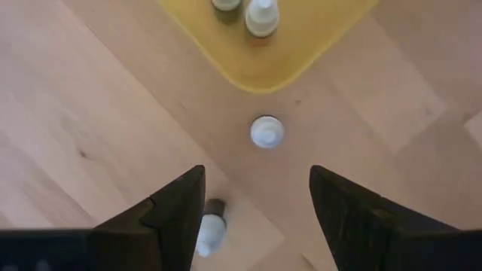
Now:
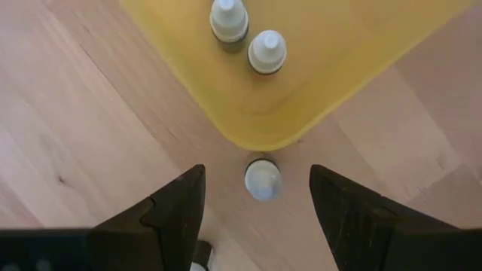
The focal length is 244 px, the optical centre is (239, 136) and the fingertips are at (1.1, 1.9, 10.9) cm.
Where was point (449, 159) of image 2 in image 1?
[435, 107]
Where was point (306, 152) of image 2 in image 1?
[305, 110]
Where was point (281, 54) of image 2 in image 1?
[275, 13]
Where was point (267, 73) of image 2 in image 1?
[264, 36]
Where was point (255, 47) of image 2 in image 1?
[251, 9]
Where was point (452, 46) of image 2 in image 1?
out of view
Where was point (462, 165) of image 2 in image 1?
[448, 112]
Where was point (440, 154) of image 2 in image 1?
[427, 104]
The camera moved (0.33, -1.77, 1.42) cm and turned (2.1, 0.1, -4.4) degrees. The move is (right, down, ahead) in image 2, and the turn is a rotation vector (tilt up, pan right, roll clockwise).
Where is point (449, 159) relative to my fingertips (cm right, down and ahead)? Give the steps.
In image 1: (435, 107)
Lens distortion: small
Corrected for the turn = (435, 107) rotated by (-2.1, -0.1, 4.4) degrees = (435, 131)
Shift in y = 131 - 159 = -28 px
Pixels from centre = 131 - 136 = -5 px
Depth = (focal length * move down - pixels from centre * move ahead) / shift = (244 * (-1.77) - (-5) * 1.42) / (-28) = (-431.88 - (-7.1)) / (-28) = -424.78 / (-28) = 15.2 cm
Right of the camera = (x - centre x) * depth / focal length = (449 - 239) * 15.2 / 244 = 13.1 cm
Down from the camera = (y - centre y) * depth / focal length = (159 - 136) * 15.2 / 244 = 1.4 cm
Offset = (right, down, depth) - fingertips = (13.1, 1.4, 15.2) - (1.1, 1.9, 10.9) = (12.0, -0.5, 4.3) cm
Between the fingers? no
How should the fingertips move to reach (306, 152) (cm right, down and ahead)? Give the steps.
In image 1: (305, 110)
Lens distortion: small
Corrected for the turn = (305, 110) rotated by (-2.1, -0.1, 4.4) degrees = (306, 124)
Shift in y = 124 - 152 = -28 px
Pixels from centre = 124 - 136 = -12 px
Depth = (focal length * move down - pixels from centre * move ahead) / shift = (244 * (-1.77) - (-12) * 1.42) / (-28) = (-431.88 - (-17.04)) / (-28) = -414.84 / (-28) = 14.8 cm
Right of the camera = (x - centre x) * depth / focal length = (306 - 239) * 14.8 / 244 = 4.1 cm
Down from the camera = (y - centre y) * depth / focal length = (152 - 136) * 14.8 / 244 = 1.0 cm
Offset = (right, down, depth) - fingertips = (4.1, 1.0, 14.8) - (1.1, 1.9, 10.9) = (3.0, -0.9, 3.9) cm
Between the fingers? no
